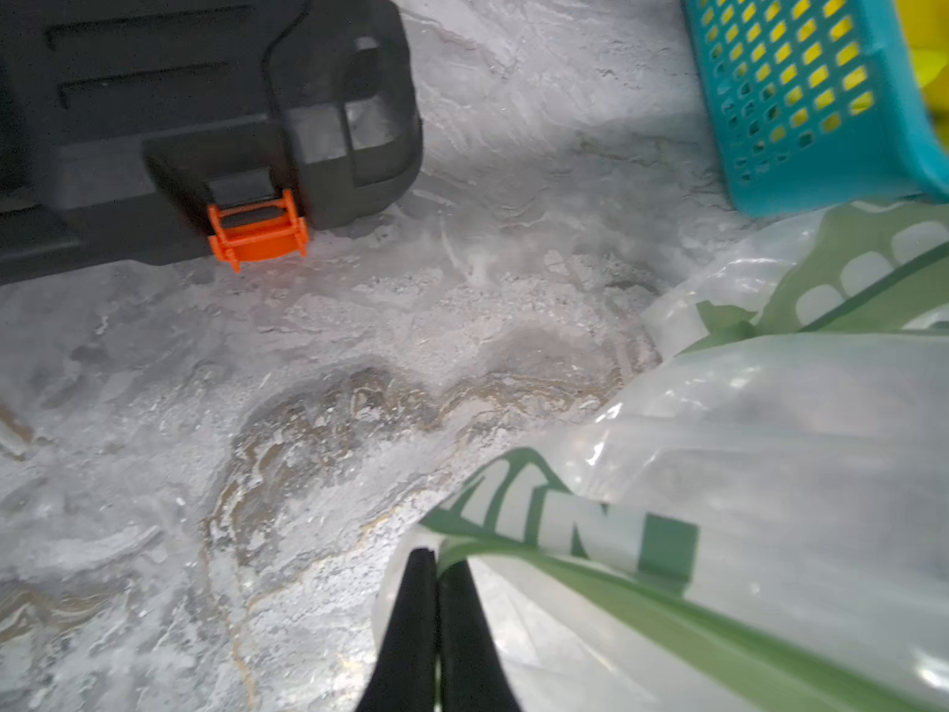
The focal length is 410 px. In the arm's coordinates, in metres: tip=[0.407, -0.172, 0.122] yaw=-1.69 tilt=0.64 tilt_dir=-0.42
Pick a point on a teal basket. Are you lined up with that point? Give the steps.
Teal basket: at (824, 130)
Spot straight below the gripper: (395, 484)
Gap right in the picture ≈ 0.184 m
Gap up in the picture ≈ 0.151 m
Picture right, in the arm's axes = (cos(yaw), sin(yaw)) = (cos(-1.69), sin(-1.69)) = (-0.119, -0.993)
Picture up, in the arm's axes = (-sin(yaw), cos(yaw)) = (0.993, -0.119)
Move = gap right × picture right + gap up × picture up = 0.184 × (-0.119, -0.993) + 0.151 × (0.993, -0.119) = (0.128, -0.201) m
Target = tip + move = (0.407, -0.172) + (0.128, -0.201) = (0.535, -0.373) m
Distance to move = √(0.128² + (-0.201)²) = 0.238 m
Lined up (within 0.02 m)? 0.238 ≥ 0.02, so no
